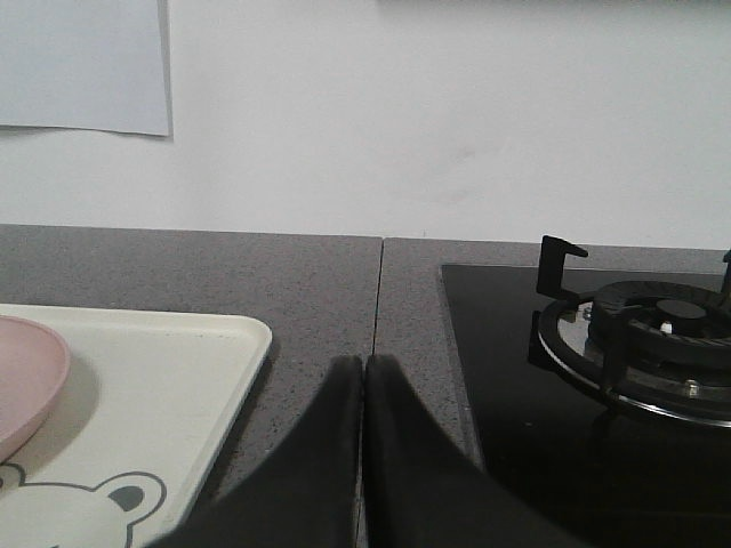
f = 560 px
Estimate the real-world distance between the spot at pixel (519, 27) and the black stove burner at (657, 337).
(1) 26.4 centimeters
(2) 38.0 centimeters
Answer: 2
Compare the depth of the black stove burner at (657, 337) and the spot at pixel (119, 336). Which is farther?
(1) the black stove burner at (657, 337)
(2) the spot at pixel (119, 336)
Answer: 2
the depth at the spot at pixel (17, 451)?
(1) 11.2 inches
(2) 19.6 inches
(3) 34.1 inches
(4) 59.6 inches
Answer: 1
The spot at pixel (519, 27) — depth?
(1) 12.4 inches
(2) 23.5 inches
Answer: 2
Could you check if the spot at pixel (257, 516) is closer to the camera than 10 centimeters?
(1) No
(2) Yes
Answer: 2
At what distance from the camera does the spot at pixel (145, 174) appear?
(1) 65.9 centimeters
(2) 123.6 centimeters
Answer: 1
